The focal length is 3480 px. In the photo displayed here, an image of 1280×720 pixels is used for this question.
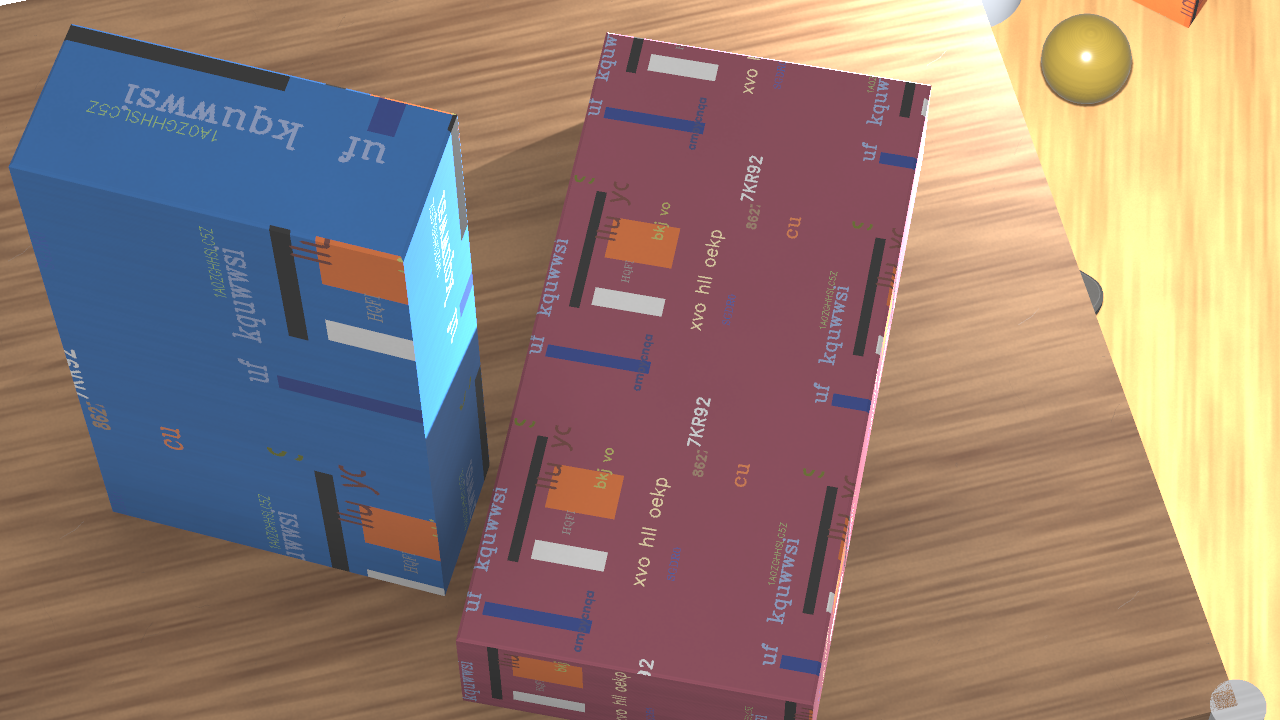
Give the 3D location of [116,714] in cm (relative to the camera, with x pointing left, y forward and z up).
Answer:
(13.1, 86.8, -8.8)

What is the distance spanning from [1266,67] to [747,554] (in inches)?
30.62

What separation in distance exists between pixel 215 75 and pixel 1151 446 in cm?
77.6

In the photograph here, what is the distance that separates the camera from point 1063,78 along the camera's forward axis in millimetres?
1526

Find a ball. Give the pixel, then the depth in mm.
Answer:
(1086, 58), 1520 mm

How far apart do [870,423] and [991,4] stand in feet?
2.263

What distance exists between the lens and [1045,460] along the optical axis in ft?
2.958

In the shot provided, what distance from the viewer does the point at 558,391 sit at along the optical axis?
0.870 m

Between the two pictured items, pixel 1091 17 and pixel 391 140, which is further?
pixel 1091 17

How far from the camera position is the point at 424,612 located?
0.881 m

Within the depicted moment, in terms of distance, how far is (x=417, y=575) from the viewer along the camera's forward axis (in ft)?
2.874

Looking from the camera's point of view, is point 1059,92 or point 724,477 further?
point 1059,92

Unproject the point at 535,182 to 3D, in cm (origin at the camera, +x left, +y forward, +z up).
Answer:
(2.8, 94.4, 4.8)

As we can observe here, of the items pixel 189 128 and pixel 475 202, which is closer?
pixel 189 128

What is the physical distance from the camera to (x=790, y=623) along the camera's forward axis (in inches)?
33.01

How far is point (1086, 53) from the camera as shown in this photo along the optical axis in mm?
1519

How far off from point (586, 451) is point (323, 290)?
0.401ft

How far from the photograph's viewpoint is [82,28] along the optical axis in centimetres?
76.8
